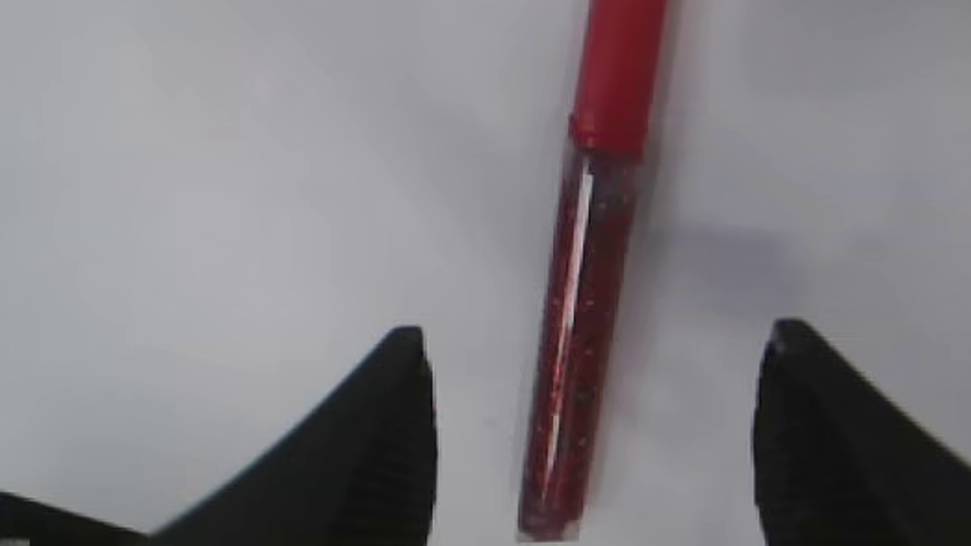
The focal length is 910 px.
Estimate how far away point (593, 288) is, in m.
0.167
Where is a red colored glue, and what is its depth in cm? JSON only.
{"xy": [613, 104], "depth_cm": 15.2}
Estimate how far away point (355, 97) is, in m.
0.173
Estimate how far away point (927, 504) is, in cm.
7.6
